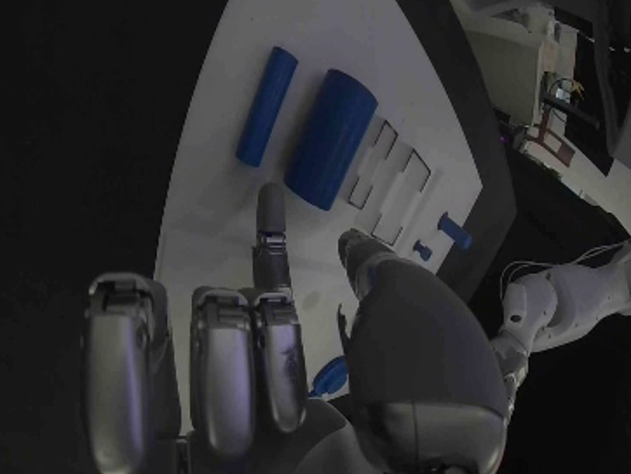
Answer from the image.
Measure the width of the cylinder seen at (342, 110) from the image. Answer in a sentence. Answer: I'd put it at 2.9 cm.
